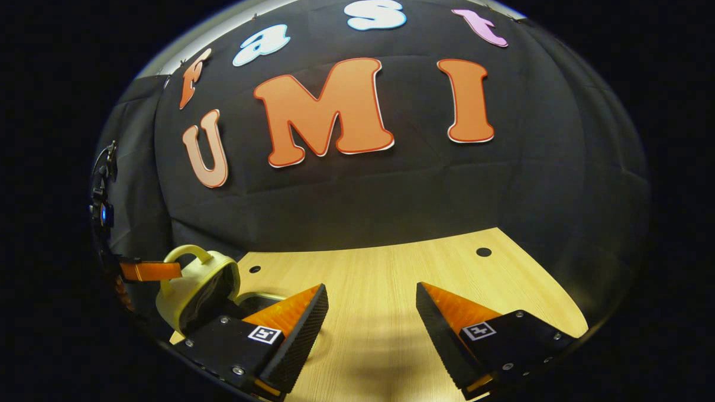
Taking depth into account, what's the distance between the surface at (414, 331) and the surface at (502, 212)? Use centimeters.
My estimate is 55.7cm.
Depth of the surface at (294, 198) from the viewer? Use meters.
0.574m.
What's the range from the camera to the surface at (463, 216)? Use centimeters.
Estimated at 57.5cm.
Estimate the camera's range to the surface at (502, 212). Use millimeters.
The camera is 554mm from the surface at (502, 212).
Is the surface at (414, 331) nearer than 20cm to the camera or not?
Nope.
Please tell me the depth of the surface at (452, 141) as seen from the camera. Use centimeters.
Roughly 45.7cm from the viewpoint.
